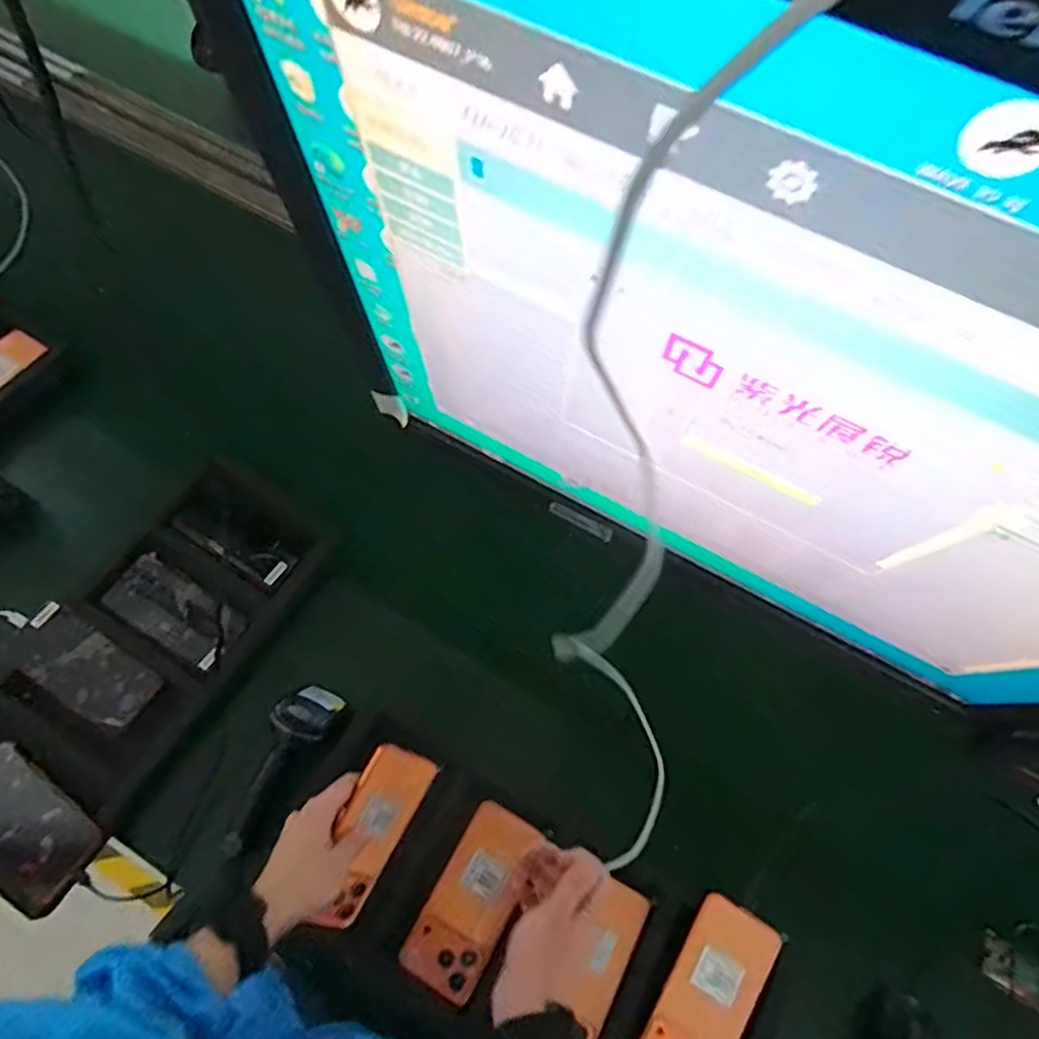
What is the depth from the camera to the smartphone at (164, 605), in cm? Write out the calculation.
Edges: (120, 574), (227, 648)
Physical size across the view ≈ 15.6 cm
Apparent size = √((227 - 120)² + (648 - 574)²) = 130 px
Focal length ≈ 640 px
Depth = focal length × physical size / apparent size = 640 × 15.6 / 130 = 76.8 cm
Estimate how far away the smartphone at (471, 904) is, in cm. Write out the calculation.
Edges: (517, 816), (426, 987)
Physical size across the view ≈ 18.9 cm
Apparent size = √((517 - 426)² + (987 - 816)²) = 194 px
Depth = focal length × physical size / apparent size = 640 × 18.9 / 194 = 62.4 cm
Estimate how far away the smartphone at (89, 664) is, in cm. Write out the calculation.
Edges: (32, 630), (143, 710)
Physical size across the view ≈ 15.5 cm
Apparent size = √((143 - 32)² + (710 - 630)²) = 137 px
Depth = focal length × physical size / apparent size = 640 × 15.5 / 137 = 72.4 cm
